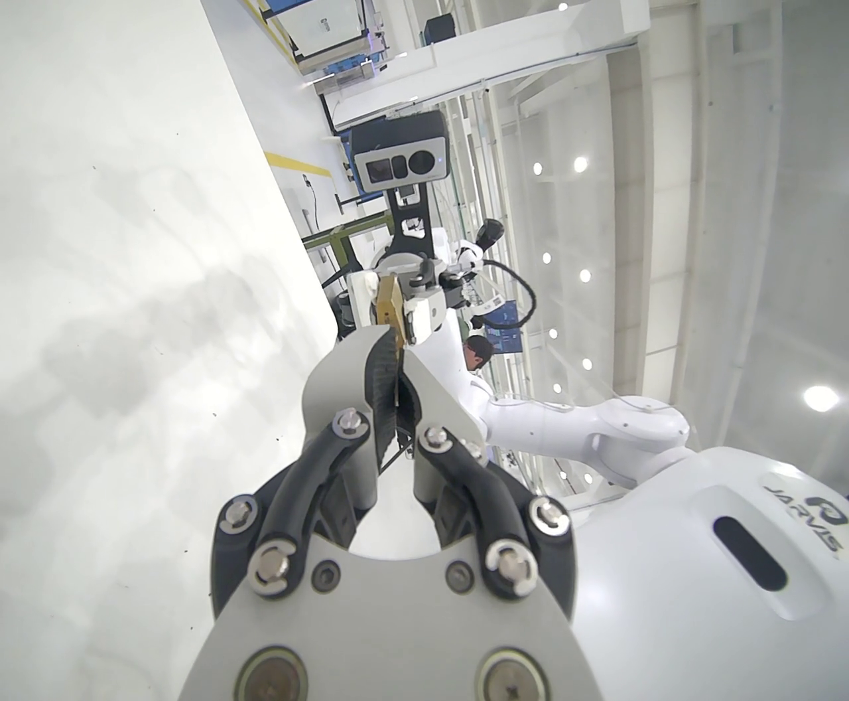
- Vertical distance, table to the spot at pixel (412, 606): 17.1 cm
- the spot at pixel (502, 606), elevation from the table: 18.6 cm
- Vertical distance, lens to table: 18.6 cm
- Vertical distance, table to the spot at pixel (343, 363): 15.5 cm
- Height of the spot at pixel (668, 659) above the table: 30.4 cm
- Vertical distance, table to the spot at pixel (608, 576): 29.1 cm
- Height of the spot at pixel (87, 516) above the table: 0.0 cm
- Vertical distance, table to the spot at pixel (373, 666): 16.4 cm
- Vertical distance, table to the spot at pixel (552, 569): 19.7 cm
